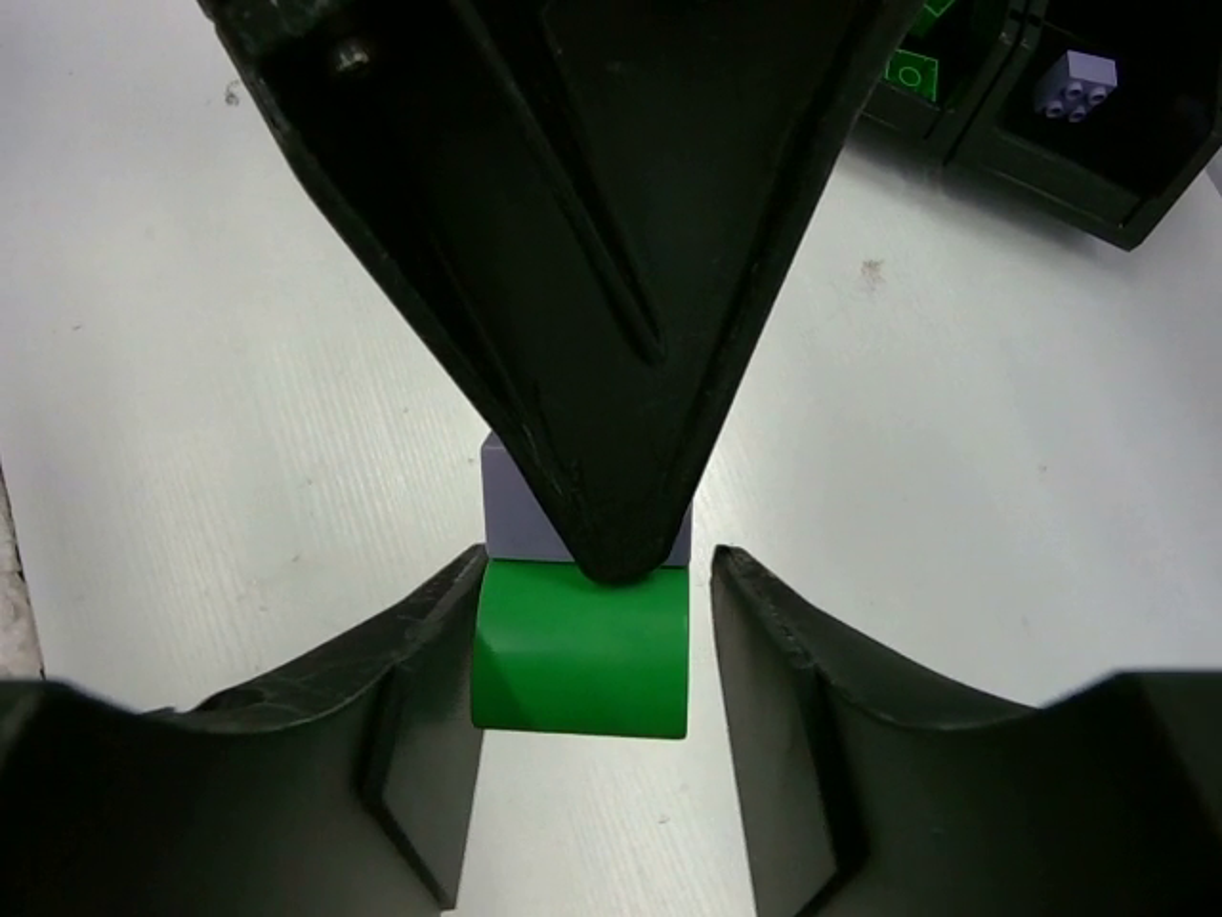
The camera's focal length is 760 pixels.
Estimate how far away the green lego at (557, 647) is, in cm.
11.2
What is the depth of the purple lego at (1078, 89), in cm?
46.4
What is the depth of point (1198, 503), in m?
0.41
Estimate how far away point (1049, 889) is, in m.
0.04
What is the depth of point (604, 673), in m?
0.11
